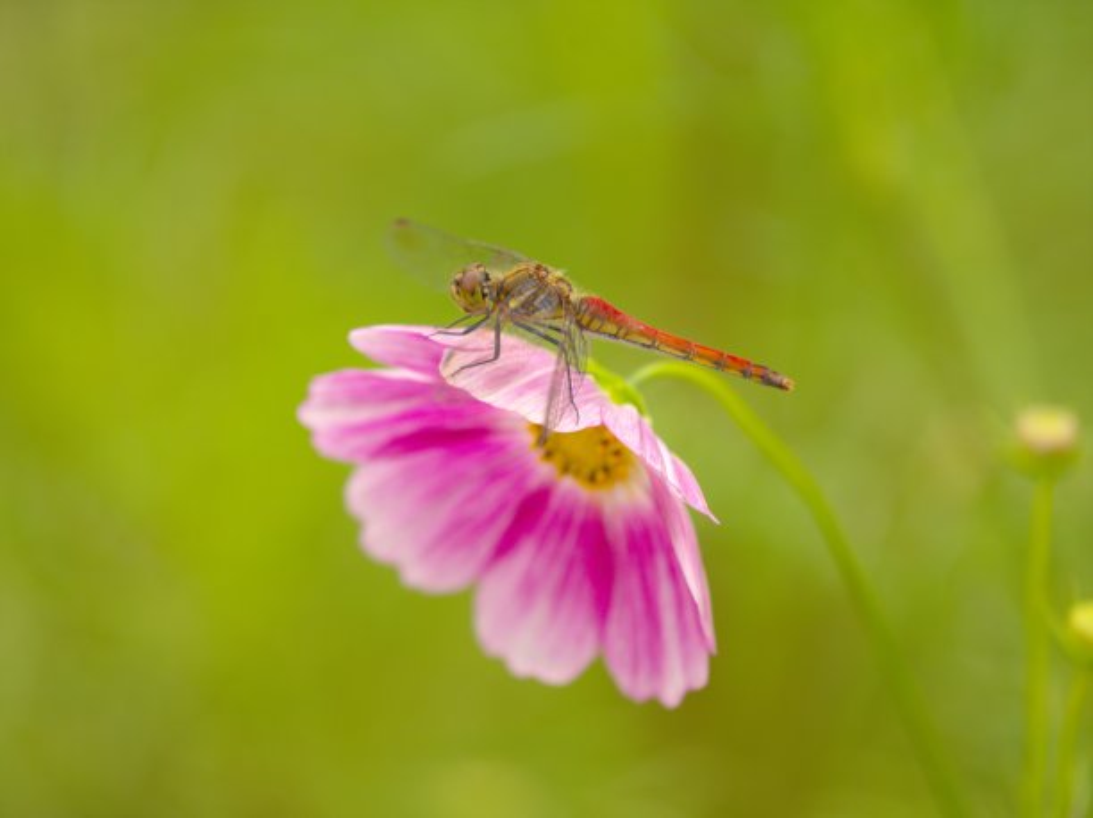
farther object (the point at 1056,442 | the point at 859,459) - the point at 859,459
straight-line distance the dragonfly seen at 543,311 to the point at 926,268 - 100 millimeters
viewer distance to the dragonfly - 229 millimeters
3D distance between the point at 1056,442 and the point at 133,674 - 150 millimeters
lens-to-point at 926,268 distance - 309 millimeters
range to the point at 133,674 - 305 millimeters
